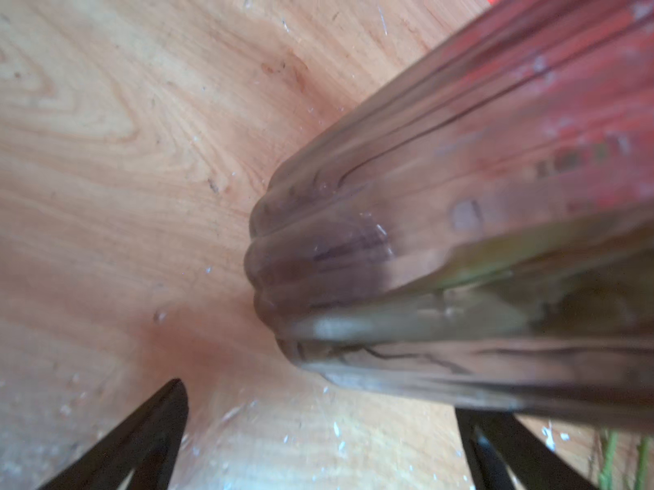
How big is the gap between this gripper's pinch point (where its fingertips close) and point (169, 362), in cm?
6.2

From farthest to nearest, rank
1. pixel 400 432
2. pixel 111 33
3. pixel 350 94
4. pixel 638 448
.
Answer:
pixel 638 448, pixel 350 94, pixel 400 432, pixel 111 33

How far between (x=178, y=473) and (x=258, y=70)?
7.09 inches

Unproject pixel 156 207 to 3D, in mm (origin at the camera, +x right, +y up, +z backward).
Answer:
(-74, 15, -117)

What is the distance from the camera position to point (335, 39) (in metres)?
0.182

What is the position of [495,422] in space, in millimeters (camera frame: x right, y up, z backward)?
(44, -43, -75)

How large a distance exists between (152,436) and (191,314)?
0.145ft

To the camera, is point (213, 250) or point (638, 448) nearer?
point (213, 250)

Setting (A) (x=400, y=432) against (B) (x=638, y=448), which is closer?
(A) (x=400, y=432)

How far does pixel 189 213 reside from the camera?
122 millimetres

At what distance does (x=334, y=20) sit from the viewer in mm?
185

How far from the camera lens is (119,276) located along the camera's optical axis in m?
0.107

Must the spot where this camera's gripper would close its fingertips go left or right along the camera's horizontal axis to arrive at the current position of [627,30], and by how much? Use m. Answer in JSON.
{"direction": "right", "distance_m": 0.046}

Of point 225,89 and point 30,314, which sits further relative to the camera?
point 225,89

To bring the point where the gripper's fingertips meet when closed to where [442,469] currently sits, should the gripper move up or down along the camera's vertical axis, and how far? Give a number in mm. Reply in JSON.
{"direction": "down", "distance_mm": 71}

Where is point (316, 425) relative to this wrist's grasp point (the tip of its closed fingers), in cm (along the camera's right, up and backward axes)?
(-0.2, -3.2, -3.7)

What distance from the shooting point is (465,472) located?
6.63 inches

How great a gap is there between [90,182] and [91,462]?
3.65 inches

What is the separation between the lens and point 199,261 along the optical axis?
0.121m

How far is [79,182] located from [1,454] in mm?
87

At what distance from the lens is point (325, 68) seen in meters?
0.174

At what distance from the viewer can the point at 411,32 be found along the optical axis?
0.731 feet

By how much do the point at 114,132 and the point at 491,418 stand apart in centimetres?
16.6

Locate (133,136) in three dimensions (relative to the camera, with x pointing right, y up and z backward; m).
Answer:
(-0.085, 0.045, -0.117)

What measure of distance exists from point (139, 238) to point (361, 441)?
0.452 ft

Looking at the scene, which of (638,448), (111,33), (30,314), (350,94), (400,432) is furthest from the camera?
(638,448)

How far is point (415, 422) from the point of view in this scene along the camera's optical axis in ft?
0.520
